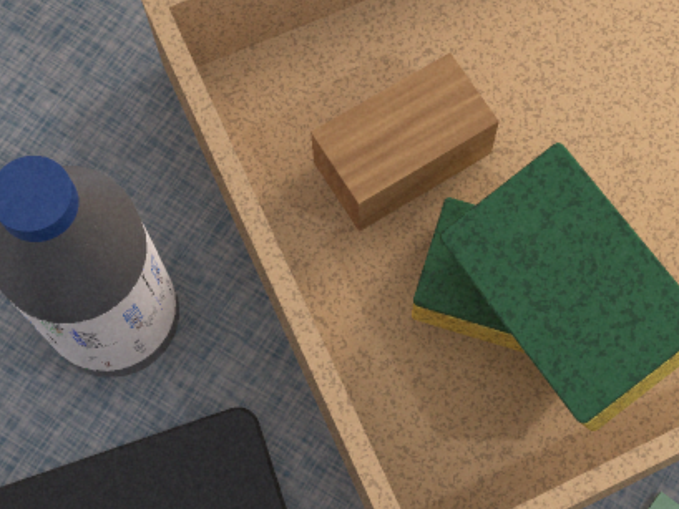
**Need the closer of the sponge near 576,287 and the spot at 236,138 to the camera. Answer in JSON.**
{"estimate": "sponge near 576,287"}

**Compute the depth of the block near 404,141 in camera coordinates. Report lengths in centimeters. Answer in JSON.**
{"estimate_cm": 65.7}

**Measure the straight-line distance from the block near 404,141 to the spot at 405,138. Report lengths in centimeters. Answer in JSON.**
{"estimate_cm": 0.2}

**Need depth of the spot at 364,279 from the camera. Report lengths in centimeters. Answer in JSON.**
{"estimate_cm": 68.2}

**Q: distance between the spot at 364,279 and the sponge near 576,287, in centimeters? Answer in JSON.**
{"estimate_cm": 13.0}

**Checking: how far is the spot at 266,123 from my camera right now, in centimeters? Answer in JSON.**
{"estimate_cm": 70.8}

